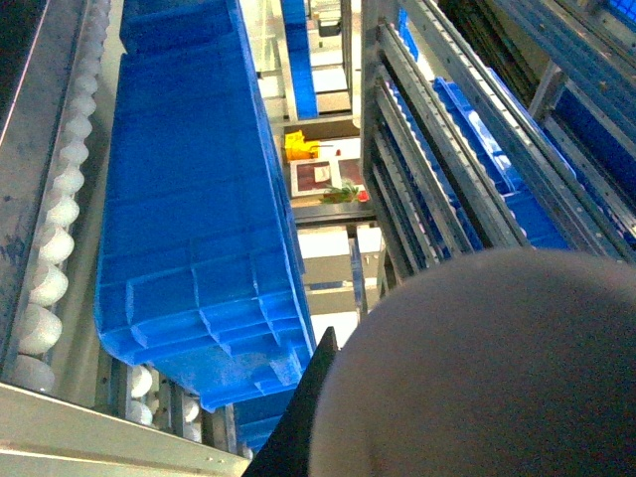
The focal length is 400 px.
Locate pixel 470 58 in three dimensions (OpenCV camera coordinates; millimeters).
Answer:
(241, -316, 659)

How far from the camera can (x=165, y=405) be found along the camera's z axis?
443 mm

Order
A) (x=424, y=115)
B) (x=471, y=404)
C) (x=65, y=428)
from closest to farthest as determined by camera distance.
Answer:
1. (x=471, y=404)
2. (x=65, y=428)
3. (x=424, y=115)

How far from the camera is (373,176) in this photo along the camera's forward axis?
4.541 ft

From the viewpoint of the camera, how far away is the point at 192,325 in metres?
0.326

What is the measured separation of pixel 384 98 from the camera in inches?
43.78

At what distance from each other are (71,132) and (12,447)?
252 millimetres

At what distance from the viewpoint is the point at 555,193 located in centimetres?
50.0

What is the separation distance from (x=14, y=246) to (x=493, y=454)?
29.0 centimetres

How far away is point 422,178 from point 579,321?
3.073 ft

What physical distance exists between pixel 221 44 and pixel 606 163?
101.3 cm

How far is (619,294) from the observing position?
6.2cm

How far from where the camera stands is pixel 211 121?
1.395 ft

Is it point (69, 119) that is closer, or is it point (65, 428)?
point (65, 428)

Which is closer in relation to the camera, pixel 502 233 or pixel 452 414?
pixel 452 414

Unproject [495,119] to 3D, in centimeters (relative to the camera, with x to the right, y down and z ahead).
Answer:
(24.9, -18.8, 58.2)

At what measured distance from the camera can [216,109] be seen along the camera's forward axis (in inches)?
17.16

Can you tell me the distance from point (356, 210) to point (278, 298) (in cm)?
102.5

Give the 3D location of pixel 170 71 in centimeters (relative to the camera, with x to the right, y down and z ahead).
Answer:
(-18.8, -21.3, 47.9)

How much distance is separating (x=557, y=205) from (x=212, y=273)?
43.0 centimetres

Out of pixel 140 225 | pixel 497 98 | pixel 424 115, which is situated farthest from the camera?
pixel 424 115

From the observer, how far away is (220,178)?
1.235 ft

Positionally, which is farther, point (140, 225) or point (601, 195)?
point (601, 195)
